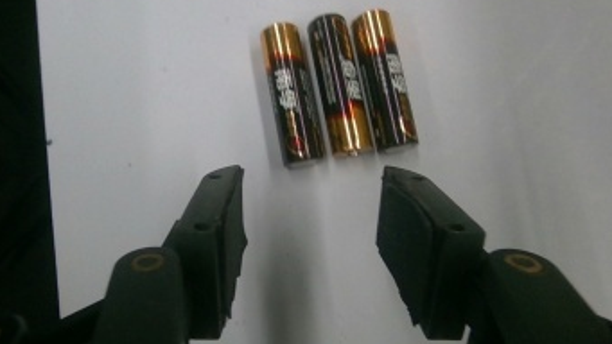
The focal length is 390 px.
<question>How far should the jaws open to grab the AA battery at pixel [393, 128], in cm?</question>
<answer>1.3</answer>
<question>How long is the AA battery at pixel [393, 128] from one end to the other, in cm?</question>
<answer>5.0</answer>
